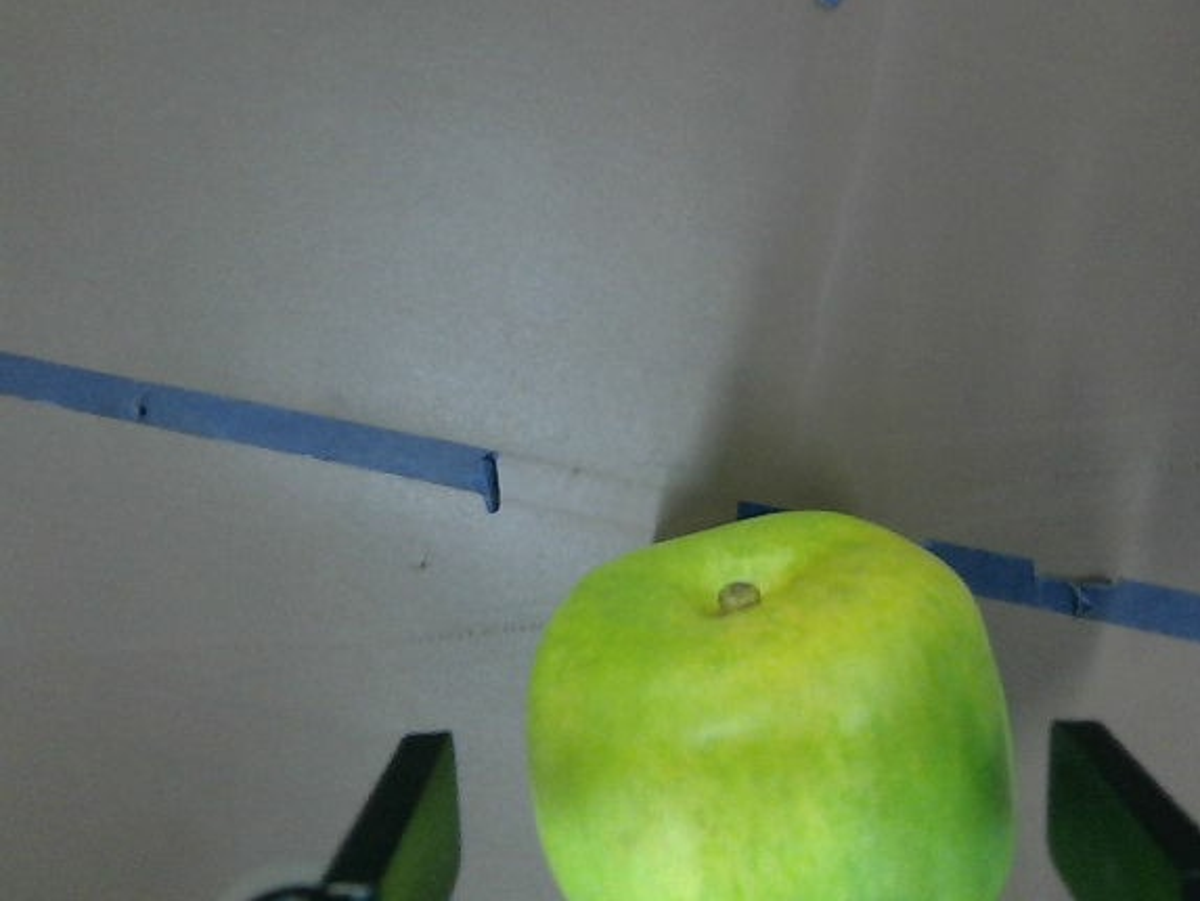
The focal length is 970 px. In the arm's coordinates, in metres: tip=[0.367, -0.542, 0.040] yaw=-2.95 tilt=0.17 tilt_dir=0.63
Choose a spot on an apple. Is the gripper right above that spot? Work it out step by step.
Apple: at (771, 711)
Spot straight below the gripper: (746, 748)
Gap right in the picture ≈ 0.006 m
Gap up in the picture ≈ 0.019 m
Picture right, in the arm's axes = (cos(yaw), sin(yaw)) = (cos(-2.95), sin(-2.95)) = (-0.982, -0.190)
Picture up, in the arm's axes = (-sin(yaw), cos(yaw)) = (0.190, -0.982)
Move = gap right × picture right + gap up × picture up = 0.006 × (-0.982, -0.190) + 0.019 × (0.190, -0.982) = (-0.002, -0.020) m
Target = tip + move = (0.367, -0.542) + (-0.002, -0.020) = (0.365, -0.562) m
Distance to move = √((-0.002)² + (-0.020)²) = 0.02010 m
Lined up (within 0.02 m)? 0.02010 ≥ 0.02, so no
